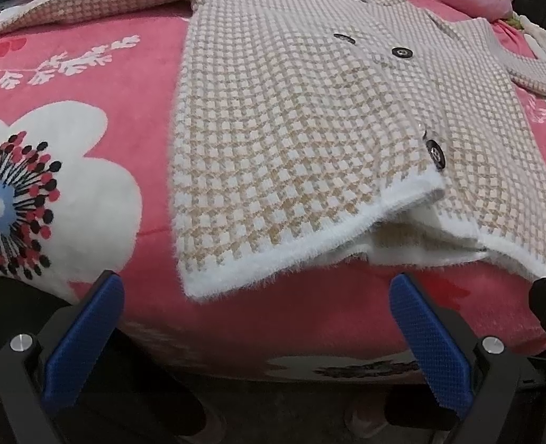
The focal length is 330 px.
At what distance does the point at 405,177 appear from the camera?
0.193 meters

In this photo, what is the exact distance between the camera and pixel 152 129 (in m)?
0.245

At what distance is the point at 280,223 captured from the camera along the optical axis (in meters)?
0.194

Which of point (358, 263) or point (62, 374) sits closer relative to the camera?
point (62, 374)

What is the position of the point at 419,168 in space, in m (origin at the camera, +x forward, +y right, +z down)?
(0.191, 0.094, -0.032)

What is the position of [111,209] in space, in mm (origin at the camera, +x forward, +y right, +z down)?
(212, -114, -7)

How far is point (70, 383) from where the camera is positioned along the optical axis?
0.066 metres

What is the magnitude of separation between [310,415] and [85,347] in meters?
0.649

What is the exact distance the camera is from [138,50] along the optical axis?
309 millimetres

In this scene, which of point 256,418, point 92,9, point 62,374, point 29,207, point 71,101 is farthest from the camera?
point 256,418

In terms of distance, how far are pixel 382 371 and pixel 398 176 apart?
237 millimetres

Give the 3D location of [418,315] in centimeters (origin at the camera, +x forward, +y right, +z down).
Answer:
(9.4, 4.6, 3.0)

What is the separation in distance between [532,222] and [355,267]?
0.614ft

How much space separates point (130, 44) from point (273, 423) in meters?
0.693

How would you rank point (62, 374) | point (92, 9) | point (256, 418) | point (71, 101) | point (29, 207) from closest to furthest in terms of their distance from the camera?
point (62, 374), point (29, 207), point (71, 101), point (92, 9), point (256, 418)

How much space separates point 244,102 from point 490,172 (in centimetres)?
23.4

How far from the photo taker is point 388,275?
0.720ft

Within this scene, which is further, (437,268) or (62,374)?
(437,268)

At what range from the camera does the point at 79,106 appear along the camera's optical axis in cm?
25.1

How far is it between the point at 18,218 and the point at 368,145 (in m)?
0.282

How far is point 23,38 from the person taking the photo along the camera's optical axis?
0.321 meters

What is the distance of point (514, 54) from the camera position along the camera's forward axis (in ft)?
1.601
